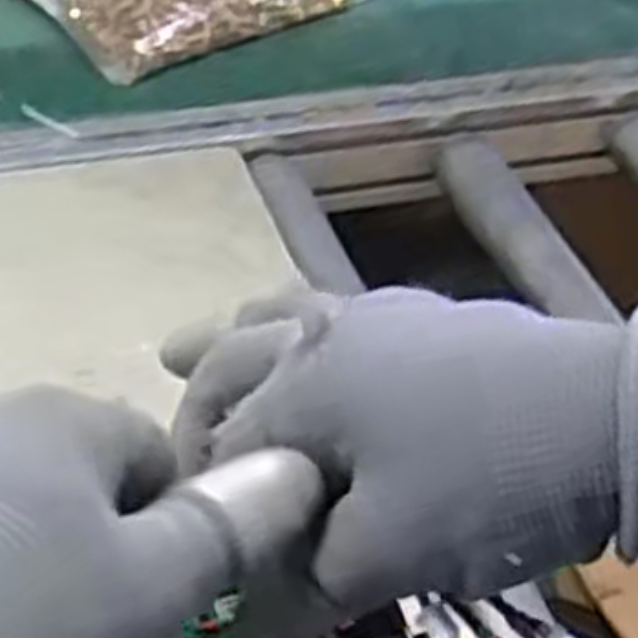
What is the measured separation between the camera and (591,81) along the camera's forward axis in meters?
1.026

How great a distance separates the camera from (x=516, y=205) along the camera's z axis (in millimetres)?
903

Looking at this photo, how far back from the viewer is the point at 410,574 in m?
0.319

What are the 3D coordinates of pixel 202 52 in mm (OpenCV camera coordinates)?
(-88, -200, 975)

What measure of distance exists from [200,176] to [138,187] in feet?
0.140

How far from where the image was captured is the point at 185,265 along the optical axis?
80.8cm

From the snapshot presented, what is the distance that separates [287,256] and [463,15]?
331mm

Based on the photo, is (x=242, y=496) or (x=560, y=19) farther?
(x=560, y=19)

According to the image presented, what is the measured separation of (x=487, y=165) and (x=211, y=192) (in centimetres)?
20.6

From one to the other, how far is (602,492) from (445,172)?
661mm

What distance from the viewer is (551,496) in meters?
0.300

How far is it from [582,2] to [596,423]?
0.847m

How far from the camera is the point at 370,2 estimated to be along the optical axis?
106.8 centimetres

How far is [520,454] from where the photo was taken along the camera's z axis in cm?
30.1

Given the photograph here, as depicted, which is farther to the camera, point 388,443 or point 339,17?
point 339,17

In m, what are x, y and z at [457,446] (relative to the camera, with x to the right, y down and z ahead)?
(0.032, 0.029, 0.307)

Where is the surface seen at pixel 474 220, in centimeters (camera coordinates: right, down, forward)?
(10.7, -6.8, 90.6)

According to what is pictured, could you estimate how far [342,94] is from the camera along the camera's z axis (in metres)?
0.961

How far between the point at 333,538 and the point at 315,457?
0.020m

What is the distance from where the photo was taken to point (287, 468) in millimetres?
320
